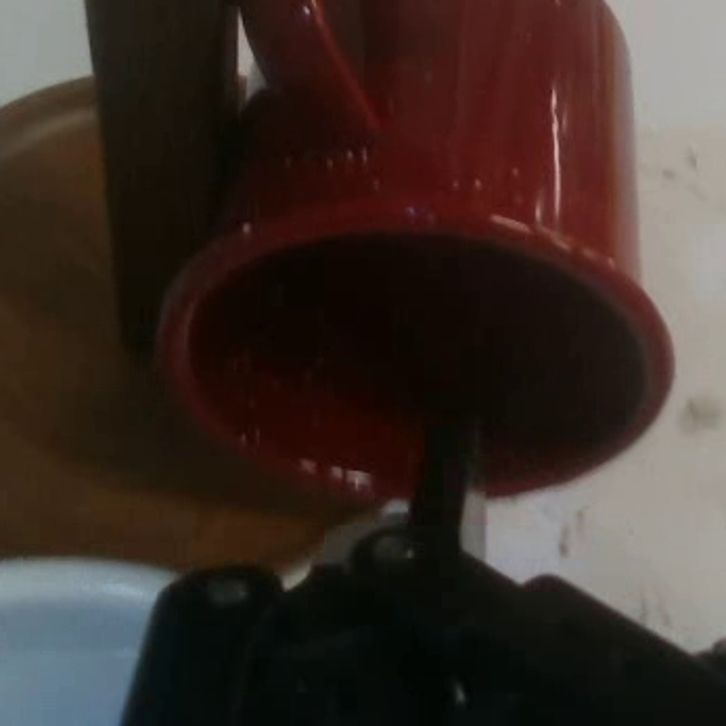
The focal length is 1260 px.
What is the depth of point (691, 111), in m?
0.421
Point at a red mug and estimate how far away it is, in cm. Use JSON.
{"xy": [421, 256], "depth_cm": 31.6}
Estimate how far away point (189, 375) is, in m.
0.253
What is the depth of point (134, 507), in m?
0.303
